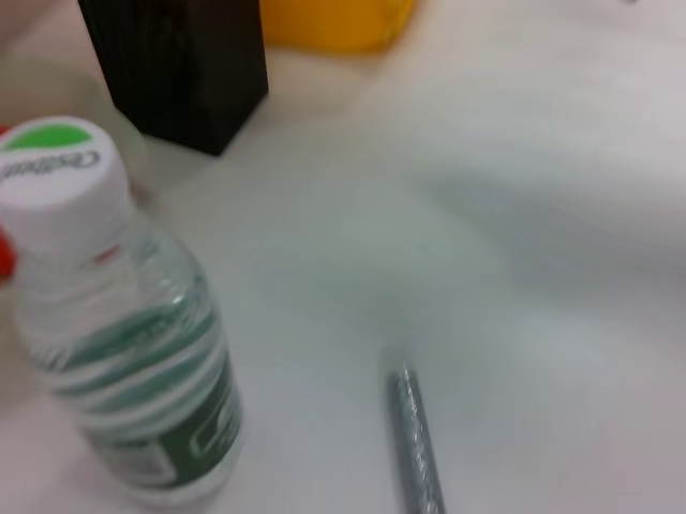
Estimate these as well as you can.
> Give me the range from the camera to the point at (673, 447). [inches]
Maybe 11.6 in.
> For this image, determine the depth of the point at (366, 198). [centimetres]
Around 38.3 cm.
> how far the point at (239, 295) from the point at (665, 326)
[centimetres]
Straight line: 21.6 cm.
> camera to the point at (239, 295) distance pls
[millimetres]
Depth: 343 mm.
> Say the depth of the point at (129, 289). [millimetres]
Maybe 180 mm.
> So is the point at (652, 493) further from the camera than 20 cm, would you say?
Yes
